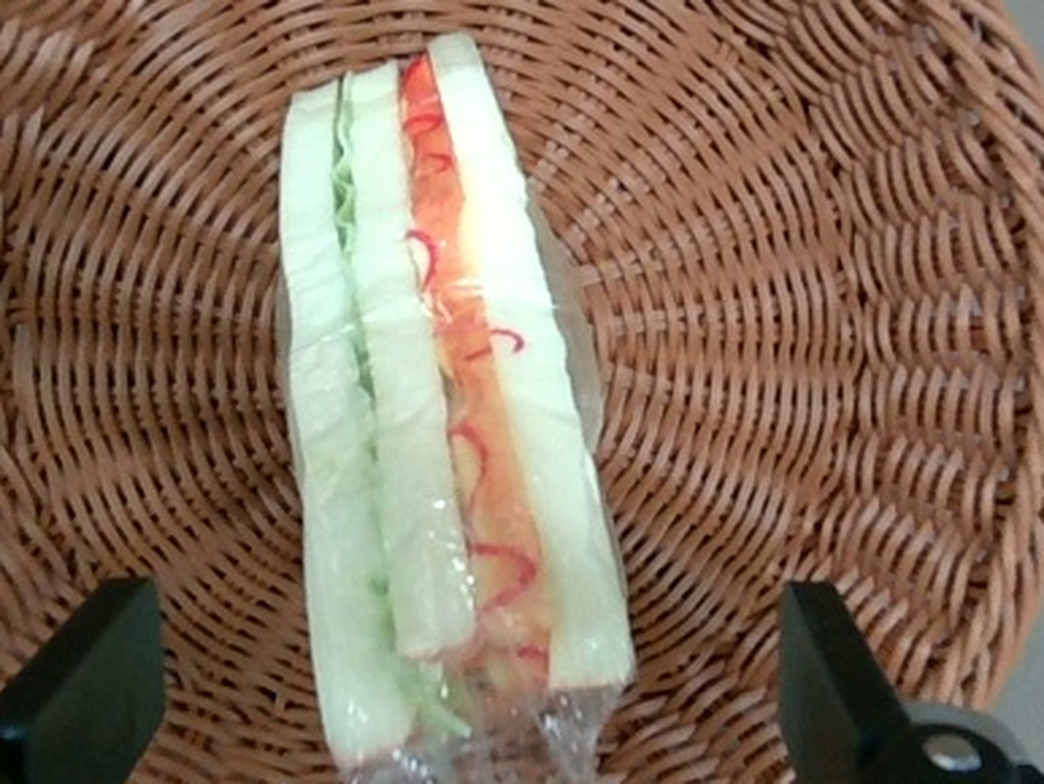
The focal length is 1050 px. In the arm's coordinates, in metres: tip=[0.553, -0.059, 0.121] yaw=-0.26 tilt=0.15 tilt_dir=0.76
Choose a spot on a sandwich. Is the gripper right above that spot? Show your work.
Sandwich: pixel (447, 425)
Where the gripper would land: (478, 598)
Error right in the picture ≈ -0.004 m
Error up in the picture ≈ 0.025 m
Picture right, in the arm's axes = (cos(yaw), sin(yaw)) = (cos(-0.26), sin(-0.26)) = (0.966, -0.257)
Picture up, in the arm's axes = (-sin(yaw), cos(yaw)) = (0.257, 0.966)
Move = error right · picture right + error up · picture up = -0.004 · (0.966, -0.257) + 0.025 · (0.257, 0.966) = (0.003, 0.025) m
Goal = tip + move = (0.553, -0.059) + (0.003, 0.025) = (0.556, -0.034) m
Length of the move = √(0.003² + 0.025²) = 0.025 m
Lined up (within 0.02 m)? 0.025 ≥ 0.02, so no
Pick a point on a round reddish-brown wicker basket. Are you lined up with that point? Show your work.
Round reddish-brown wicker basket: pixel (9, 141)
Where the gripper would land: (478, 598)
Error right in the picture ≈ -0.109 m
Error up in the picture ≈ 0.080 m
Picture right, in the arm's axes = (cos(yaw), sin(yaw)) = (cos(-0.26), sin(-0.26)) = (0.966, -0.257)
Picture up, in the arm's axes = (-sin(yaw), cos(yaw)) = (0.257, 0.966)
Move = error right · picture right + error up · picture up = -0.109 · (0.966, -0.257) + 0.080 · (0.257, 0.966) = (-0.085, 0.105) m
Goal = tip + move = (0.553, -0.059) + (-0.085, 0.105) = (0.468, 0.046) m
Length of the move = √((-0.085)² + 0.105²) = 0.135 m
Lined up (within 0.02 m)? 0.135 ≥ 0.02, so no
